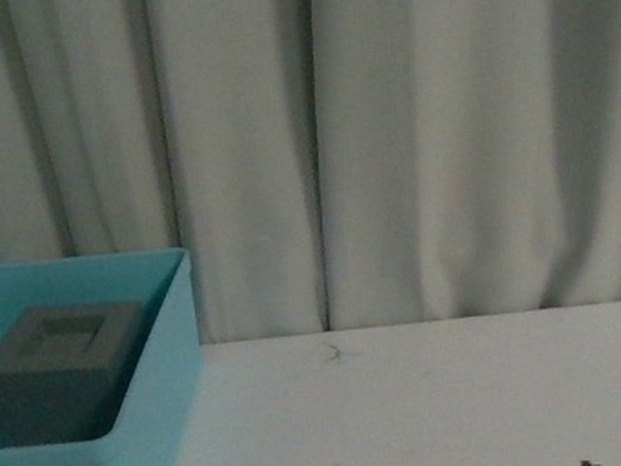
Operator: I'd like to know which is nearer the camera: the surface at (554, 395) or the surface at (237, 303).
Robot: surface at (554, 395)
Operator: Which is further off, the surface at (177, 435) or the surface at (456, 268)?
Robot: surface at (456, 268)
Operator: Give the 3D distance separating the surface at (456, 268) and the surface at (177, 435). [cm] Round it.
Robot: 27
